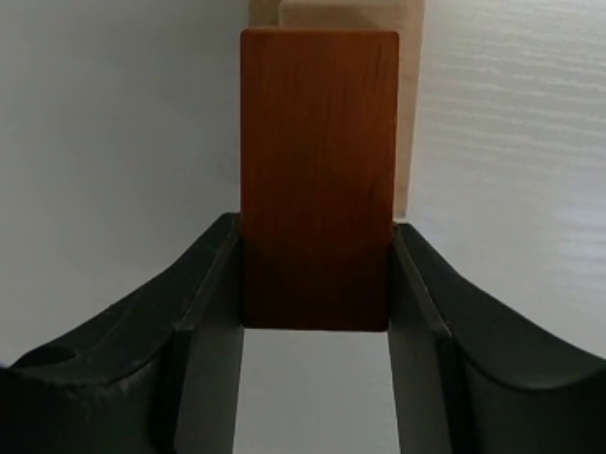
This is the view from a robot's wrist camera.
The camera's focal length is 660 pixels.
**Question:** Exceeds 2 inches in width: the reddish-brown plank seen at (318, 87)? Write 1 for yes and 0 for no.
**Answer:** 0

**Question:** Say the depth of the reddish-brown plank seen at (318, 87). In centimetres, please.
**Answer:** Depth: 12.2 centimetres.

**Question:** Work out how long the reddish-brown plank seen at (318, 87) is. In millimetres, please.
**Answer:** I'd put the reddish-brown plank seen at (318, 87) at 59 millimetres.

